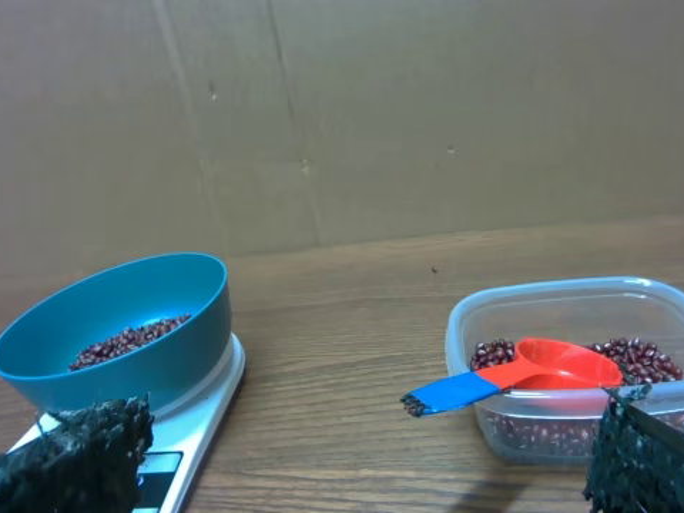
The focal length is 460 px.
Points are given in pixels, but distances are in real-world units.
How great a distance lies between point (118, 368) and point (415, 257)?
1.213 ft

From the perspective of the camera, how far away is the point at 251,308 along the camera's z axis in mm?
537

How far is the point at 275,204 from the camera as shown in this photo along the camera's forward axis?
2.124ft

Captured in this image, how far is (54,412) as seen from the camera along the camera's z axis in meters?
0.31

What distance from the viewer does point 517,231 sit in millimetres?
586

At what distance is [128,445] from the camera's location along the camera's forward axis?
92 mm

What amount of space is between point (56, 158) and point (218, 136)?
0.25 m

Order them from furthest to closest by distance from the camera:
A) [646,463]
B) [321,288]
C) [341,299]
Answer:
1. [321,288]
2. [341,299]
3. [646,463]

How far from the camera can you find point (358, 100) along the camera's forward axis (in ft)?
1.87

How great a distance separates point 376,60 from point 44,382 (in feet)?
1.50

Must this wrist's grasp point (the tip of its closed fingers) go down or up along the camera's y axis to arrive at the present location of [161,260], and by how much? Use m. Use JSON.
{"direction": "up", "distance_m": 0.031}

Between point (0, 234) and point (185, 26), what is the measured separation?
45.4 centimetres

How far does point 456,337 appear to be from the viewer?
297mm

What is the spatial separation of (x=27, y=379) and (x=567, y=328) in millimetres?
361

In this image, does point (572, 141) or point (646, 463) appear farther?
point (572, 141)

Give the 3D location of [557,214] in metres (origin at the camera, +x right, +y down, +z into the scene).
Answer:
(0.282, -0.055, 0.583)

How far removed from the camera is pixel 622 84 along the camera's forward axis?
19.96 inches

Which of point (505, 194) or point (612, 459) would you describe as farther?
point (505, 194)

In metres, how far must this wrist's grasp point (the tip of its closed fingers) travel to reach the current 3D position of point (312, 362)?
0.34

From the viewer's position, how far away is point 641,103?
0.51m

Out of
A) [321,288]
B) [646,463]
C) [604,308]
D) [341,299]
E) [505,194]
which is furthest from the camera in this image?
[505,194]

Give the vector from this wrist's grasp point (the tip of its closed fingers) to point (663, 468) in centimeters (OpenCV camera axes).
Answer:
(4.6, 0.0, -2.3)

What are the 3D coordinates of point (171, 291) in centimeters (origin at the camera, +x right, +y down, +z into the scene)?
(-15.7, 3.2, 44.0)

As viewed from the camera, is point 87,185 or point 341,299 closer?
point 341,299

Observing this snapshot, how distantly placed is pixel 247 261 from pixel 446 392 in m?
0.47

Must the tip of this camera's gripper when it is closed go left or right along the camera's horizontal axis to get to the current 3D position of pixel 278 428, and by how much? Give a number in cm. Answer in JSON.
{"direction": "left", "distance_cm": 5.4}

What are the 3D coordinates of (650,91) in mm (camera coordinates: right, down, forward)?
(356, -190, 504)
